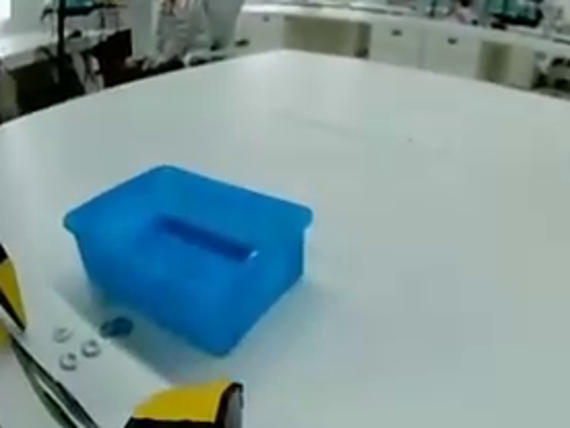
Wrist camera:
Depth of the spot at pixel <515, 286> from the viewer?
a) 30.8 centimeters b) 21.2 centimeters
a
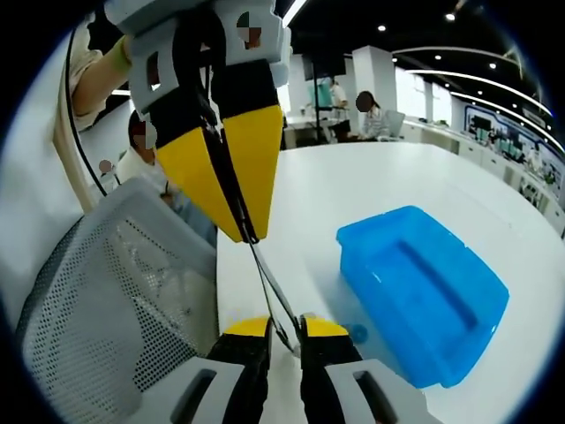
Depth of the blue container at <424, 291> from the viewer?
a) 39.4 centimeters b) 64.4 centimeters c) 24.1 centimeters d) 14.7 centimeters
d
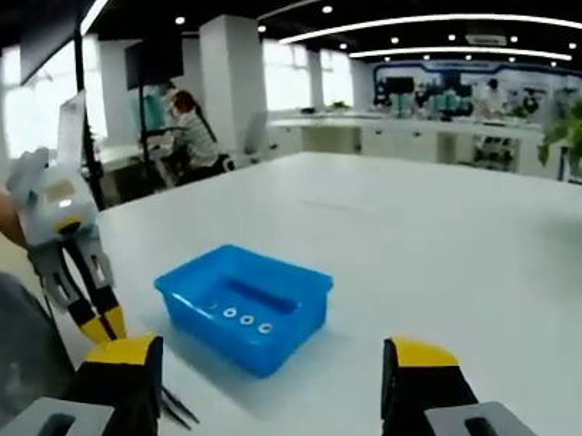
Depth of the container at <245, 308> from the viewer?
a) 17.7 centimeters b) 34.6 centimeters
b
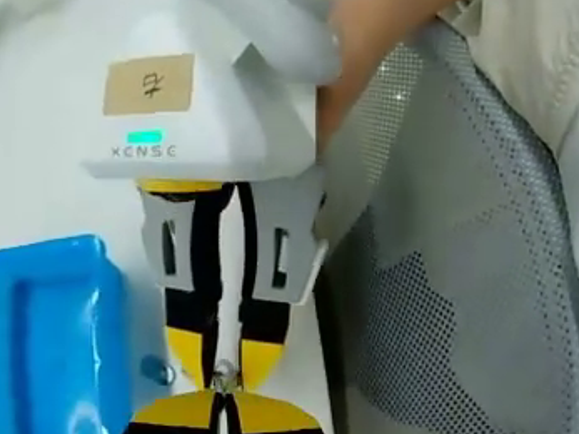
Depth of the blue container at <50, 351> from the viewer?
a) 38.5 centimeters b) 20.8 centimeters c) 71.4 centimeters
b
